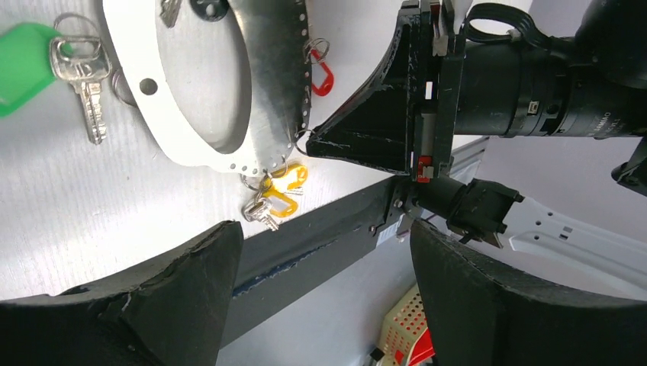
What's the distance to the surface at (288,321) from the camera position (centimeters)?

39.9 centimeters

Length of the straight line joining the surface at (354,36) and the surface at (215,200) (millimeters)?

182 millimeters

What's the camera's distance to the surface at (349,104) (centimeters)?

22.0 centimeters

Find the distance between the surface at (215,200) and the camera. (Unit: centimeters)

24.2 centimeters

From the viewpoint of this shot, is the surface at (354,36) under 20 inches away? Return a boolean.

True

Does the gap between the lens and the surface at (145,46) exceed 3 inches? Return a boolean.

True

